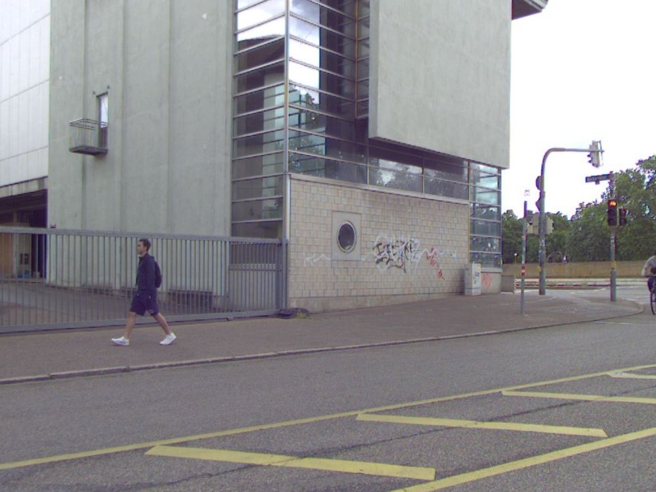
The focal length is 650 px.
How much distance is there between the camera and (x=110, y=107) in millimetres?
23640

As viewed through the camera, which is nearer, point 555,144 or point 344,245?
point 344,245

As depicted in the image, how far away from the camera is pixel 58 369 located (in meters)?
8.68

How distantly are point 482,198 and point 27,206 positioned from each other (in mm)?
27792

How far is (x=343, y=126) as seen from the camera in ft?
67.1

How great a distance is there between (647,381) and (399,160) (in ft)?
48.5

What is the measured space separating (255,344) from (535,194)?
18943mm

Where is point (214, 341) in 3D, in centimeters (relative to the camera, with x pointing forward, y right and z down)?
(1122, -198, 161)

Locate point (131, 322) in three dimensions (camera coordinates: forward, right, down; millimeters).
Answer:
(11307, -3483, 1306)

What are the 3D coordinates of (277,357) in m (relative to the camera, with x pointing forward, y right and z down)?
(9.93, -0.78, 1.65)

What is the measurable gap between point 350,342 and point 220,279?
25.6 feet

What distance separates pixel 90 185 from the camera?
24551 mm

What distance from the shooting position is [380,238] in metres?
20.8

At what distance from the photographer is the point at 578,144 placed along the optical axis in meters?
29.9

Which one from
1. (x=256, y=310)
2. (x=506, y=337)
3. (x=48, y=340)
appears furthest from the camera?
(x=256, y=310)

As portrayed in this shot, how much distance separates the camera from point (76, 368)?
8.86 m

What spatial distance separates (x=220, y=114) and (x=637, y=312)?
12330 mm

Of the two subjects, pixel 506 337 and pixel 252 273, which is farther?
pixel 252 273

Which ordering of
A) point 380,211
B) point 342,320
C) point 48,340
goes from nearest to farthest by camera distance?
point 48,340
point 342,320
point 380,211

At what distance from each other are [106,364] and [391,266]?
42.9 feet

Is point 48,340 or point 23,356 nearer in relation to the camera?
point 23,356

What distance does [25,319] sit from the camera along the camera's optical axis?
13.7 metres

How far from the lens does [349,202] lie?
1963 cm
